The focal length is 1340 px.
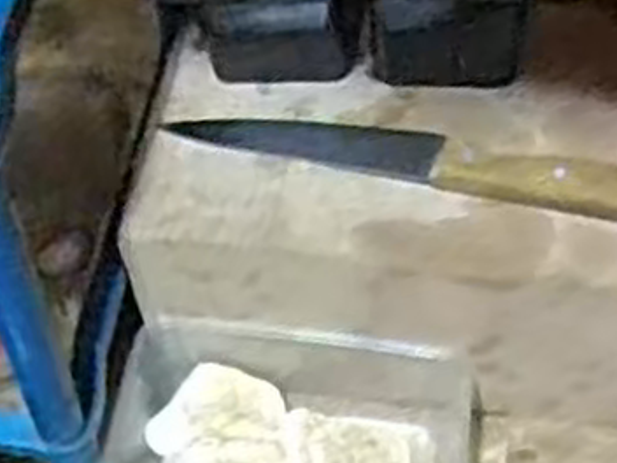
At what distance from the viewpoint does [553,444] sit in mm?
703

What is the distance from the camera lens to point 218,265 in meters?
0.643

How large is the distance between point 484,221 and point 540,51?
4.40 inches

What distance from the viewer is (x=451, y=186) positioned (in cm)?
63.0

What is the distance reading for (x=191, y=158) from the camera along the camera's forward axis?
0.666 m

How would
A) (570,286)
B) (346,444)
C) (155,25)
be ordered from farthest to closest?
(155,25) → (346,444) → (570,286)

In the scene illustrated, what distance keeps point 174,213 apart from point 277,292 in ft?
0.208

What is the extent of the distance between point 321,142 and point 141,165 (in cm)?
9.0

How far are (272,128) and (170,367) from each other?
145mm

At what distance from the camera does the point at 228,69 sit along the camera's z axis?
69.2 cm

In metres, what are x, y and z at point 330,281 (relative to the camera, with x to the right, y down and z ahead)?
(0.010, 0.024, 0.636)

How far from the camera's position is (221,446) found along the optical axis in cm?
66.1

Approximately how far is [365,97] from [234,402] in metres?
0.170

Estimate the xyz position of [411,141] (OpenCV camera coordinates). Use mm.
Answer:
(51, -44, 659)

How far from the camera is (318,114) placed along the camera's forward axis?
680mm

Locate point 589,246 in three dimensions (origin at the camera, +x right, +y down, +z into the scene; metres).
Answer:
(0.131, 0.007, 0.621)

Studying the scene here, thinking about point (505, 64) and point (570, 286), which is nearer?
point (570, 286)

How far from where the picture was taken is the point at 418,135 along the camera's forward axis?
659 millimetres

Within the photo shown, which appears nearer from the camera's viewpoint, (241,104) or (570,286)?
(570,286)

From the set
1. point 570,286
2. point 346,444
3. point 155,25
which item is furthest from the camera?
point 155,25

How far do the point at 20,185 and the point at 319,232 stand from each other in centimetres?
17.2

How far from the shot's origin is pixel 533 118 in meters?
0.662
